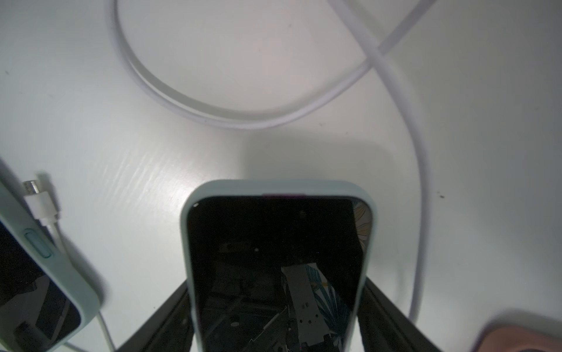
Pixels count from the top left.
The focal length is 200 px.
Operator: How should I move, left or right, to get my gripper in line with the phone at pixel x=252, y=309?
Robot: left
